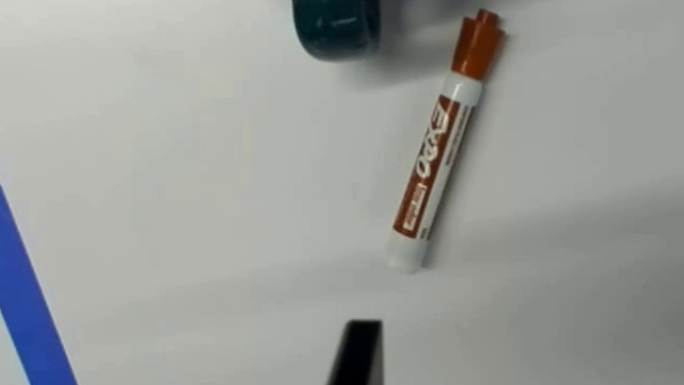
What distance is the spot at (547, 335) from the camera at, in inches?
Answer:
14.8 in.
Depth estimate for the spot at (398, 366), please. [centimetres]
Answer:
39.1 cm.
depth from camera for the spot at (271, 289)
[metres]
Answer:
0.391 m.
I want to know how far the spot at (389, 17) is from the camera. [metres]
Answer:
0.354 m.
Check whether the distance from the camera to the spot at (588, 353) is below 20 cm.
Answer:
Nope.
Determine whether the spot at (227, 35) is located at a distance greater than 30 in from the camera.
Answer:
Nope.
